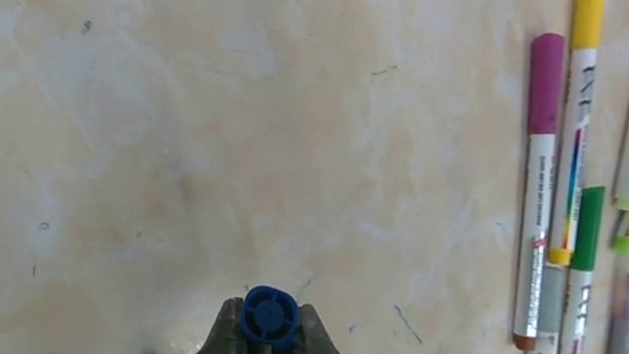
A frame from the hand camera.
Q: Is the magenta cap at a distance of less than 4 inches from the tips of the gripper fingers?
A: Nope
